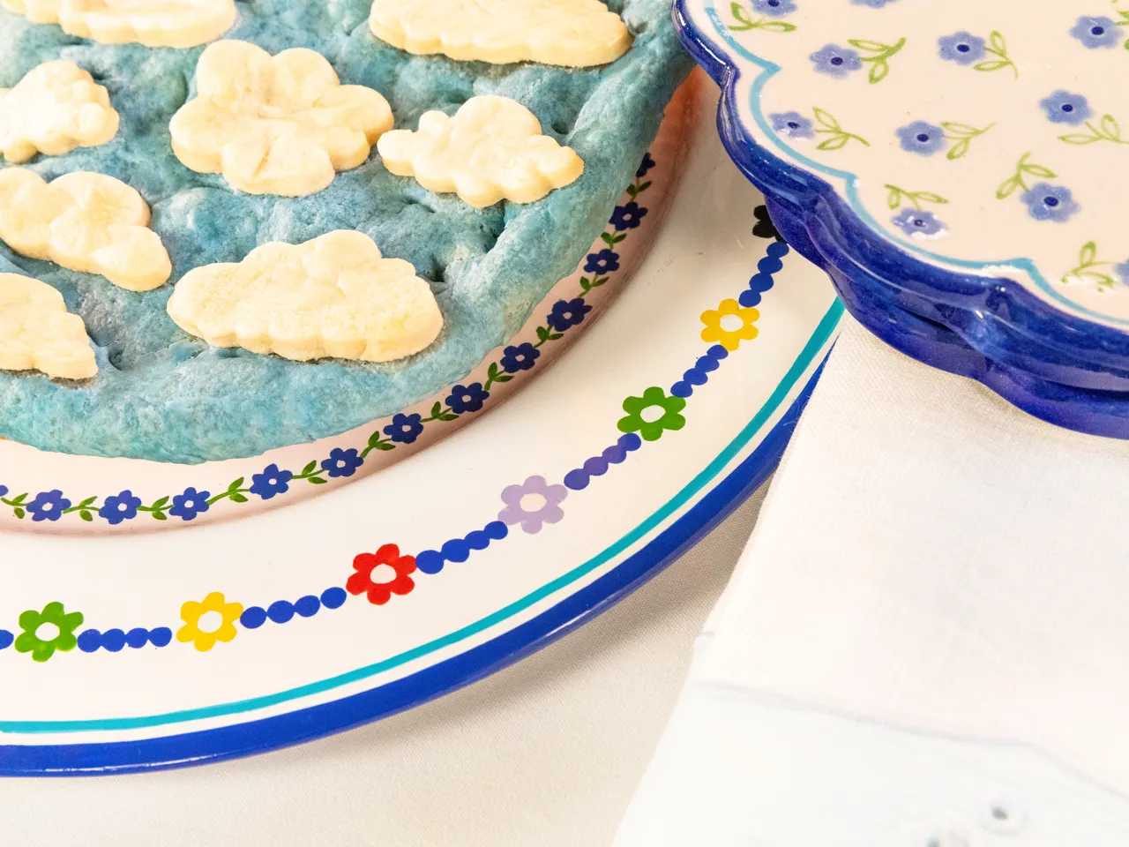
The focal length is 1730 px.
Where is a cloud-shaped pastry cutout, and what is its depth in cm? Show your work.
Location: (310, 302)
Opposite edges: (168, 299), (437, 306)
Apparent span = √((437 - 168)² + (306 - 299)²) = 269 px
Physical span ≈ 4.9 cm
Depth = focal length · physical span / apparent span = 1730 · 4.9 / 269 = 31.5 cm
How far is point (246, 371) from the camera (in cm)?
31.5
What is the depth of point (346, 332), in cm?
31.1
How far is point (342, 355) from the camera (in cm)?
31.5
